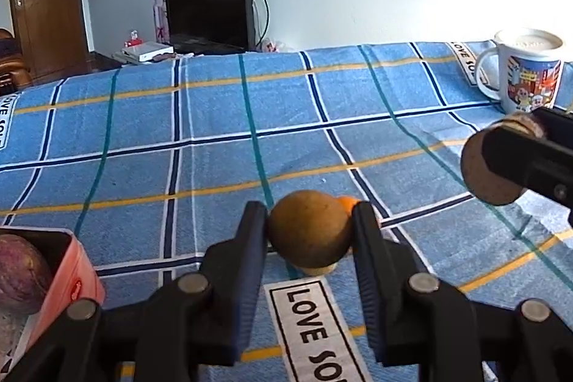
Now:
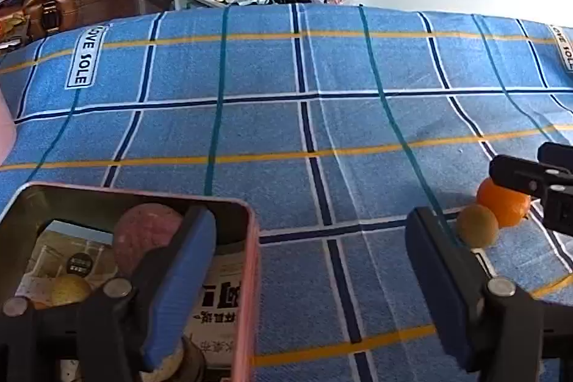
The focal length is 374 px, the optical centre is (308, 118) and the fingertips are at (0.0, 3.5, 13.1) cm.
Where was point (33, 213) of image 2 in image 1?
out of view
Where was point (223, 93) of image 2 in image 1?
[107, 147]
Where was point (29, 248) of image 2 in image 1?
out of view
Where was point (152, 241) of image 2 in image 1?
out of view
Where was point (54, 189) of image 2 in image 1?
out of view
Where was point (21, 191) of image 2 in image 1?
out of view
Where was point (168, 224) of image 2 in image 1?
[13, 249]
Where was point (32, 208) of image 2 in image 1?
out of view
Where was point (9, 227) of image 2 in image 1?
out of view
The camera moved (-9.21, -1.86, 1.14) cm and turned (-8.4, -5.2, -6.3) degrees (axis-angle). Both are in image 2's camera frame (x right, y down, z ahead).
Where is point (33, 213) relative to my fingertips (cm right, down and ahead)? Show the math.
Same point in image 1: out of view, so can't triangulate
Depth by eye ~ 18.2 cm
Right of the camera ~ -17.3 cm
Down from the camera ~ 6.0 cm
Offset = (right, down, depth) - fingertips = (-17.3, 6.0, 18.2) - (0.0, 3.5, 13.1) = (-17.3, 2.5, 5.1) cm
Between the fingers? no
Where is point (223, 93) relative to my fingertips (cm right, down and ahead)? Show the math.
Same point in image 1: (107, 147)
Lens distortion: too large to triangulate
Depth by eye ~ 34.8 cm
Right of the camera ~ -8.1 cm
Down from the camera ~ -2.5 cm
Offset = (right, down, depth) - fingertips = (-8.1, -2.5, 34.8) - (0.0, 3.5, 13.1) = (-8.1, -6.0, 21.7) cm
Between the fingers? no
